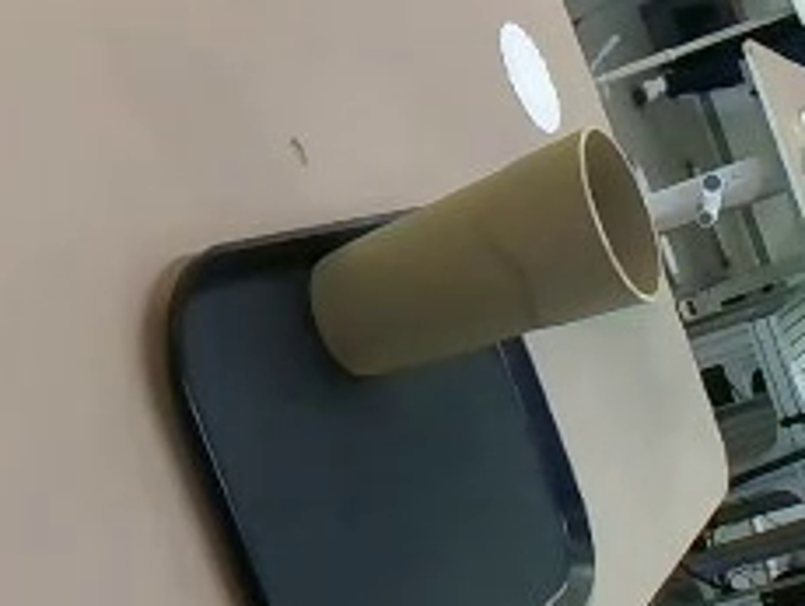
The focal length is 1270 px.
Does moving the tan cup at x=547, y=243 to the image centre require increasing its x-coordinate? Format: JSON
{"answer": "no"}
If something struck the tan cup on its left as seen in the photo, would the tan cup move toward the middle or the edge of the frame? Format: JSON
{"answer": "the edge"}
